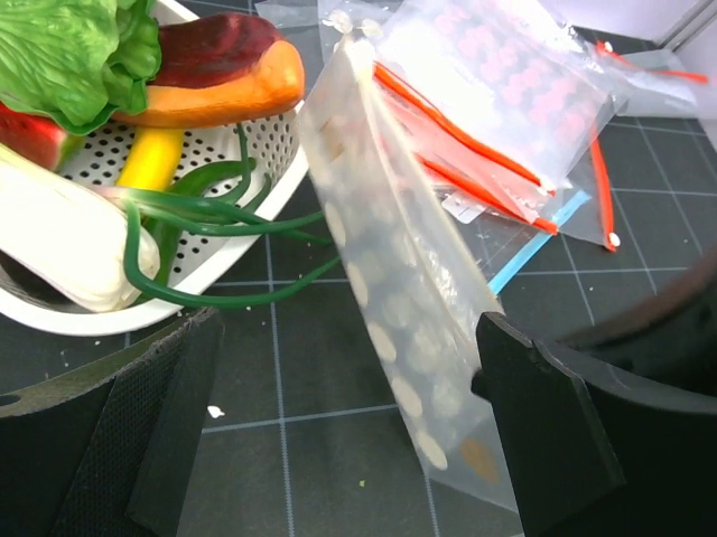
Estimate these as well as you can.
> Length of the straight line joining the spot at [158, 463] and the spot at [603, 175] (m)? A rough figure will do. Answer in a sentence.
It comes to 0.56m.
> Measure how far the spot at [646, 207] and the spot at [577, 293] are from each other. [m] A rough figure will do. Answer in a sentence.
My estimate is 0.19m.
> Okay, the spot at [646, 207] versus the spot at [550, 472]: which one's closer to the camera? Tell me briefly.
The spot at [550, 472].
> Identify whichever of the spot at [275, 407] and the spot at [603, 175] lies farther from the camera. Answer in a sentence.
The spot at [603, 175] sits farther back.
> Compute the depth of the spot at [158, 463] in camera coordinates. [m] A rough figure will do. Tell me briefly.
Looks like 0.10m.
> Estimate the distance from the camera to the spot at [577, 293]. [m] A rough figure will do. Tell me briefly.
Close to 0.45m.
